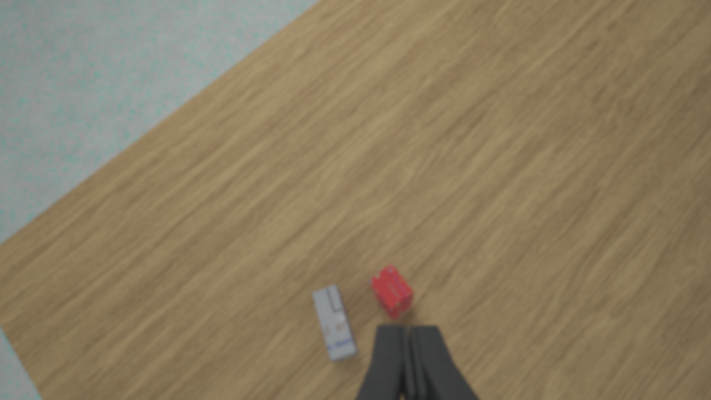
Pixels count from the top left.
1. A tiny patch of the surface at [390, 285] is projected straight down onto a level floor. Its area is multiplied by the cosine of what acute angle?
0 degrees.
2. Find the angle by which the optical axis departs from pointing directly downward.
21 degrees.
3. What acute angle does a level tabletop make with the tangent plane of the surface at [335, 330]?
0 degrees.
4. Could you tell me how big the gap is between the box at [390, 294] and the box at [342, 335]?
34 millimeters.
